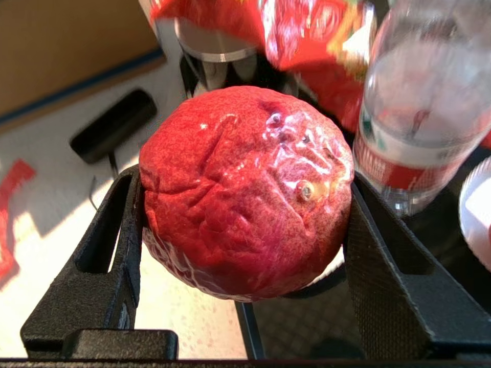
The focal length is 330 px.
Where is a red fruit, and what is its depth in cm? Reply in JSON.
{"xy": [246, 159], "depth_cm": 8.3}
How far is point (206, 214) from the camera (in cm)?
8.3
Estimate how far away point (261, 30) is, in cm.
24.3
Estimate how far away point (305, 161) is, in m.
0.087
